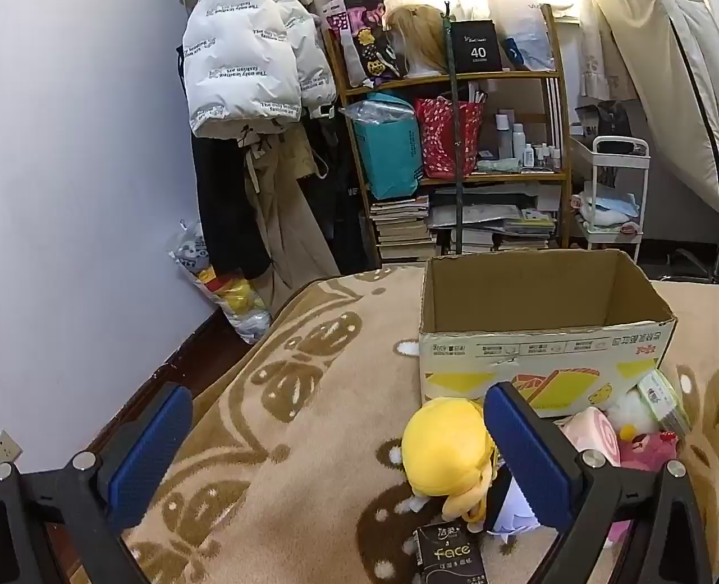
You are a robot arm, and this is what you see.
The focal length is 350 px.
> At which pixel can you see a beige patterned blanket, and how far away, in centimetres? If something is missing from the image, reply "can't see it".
[287, 481], 29.0cm
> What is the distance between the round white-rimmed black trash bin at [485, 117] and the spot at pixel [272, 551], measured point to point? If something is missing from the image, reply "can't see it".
can't see it
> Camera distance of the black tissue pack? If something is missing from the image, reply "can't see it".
Roughly 19.0cm from the viewpoint.
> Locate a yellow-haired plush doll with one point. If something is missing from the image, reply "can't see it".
[447, 452]
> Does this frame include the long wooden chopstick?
no
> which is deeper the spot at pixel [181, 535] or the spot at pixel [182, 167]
The spot at pixel [182, 167] is more distant.
